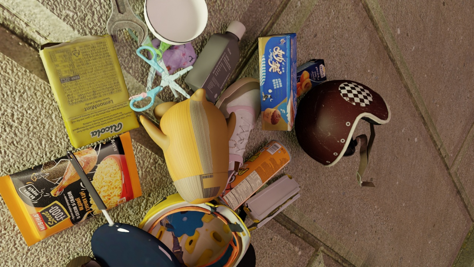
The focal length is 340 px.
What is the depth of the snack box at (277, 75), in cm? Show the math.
Edge pixels: (278, 34), (277, 130)
Actual span parallel to the image plane: about 22.4 cm
Span in pixels = sqrt((278 - 277)^2 + (130 - 34)^2) = 96 px
Depth = focal length * actual span / span in pixels = 340 * 22.4 / 96 = 79.3 cm
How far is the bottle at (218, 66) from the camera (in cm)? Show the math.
Edge pixels: (237, 20), (194, 91)
Actual span parallel to the image plane: about 17.5 cm
Span in pixels = sqrt((237 - 194)^2 + (91 - 20)^2) = 83 px
Depth = focal length * actual span / span in pixels = 340 * 17.5 / 83 = 71.7 cm
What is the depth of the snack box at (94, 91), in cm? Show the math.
Edge pixels: (73, 40), (106, 138)
Actual span parallel to the image plane: about 18.3 cm
Span in pixels = sqrt((106 - 73)^2 + (138 - 40)^2) = 103 px
Depth = focal length * actual span / span in pixels = 340 * 18.3 / 103 = 60.4 cm
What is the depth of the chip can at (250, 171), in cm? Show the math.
Edge pixels: (222, 201), (284, 146)
Actual span parallel to the image plane: about 20.9 cm
Span in pixels = sqrt((284 - 222)^2 + (201 - 146)^2) = 83 px
Depth = focal length * actual span / span in pixels = 340 * 20.9 / 83 = 85.6 cm
